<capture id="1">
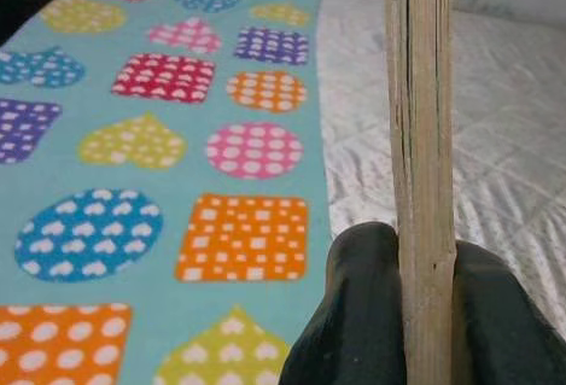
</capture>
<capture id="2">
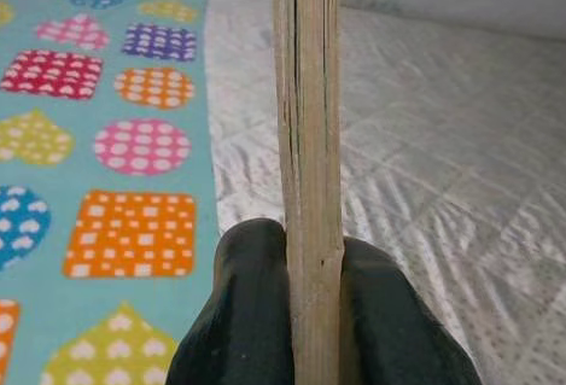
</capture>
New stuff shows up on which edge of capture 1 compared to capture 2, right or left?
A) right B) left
B)
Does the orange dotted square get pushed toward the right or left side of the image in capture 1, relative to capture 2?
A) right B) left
A)
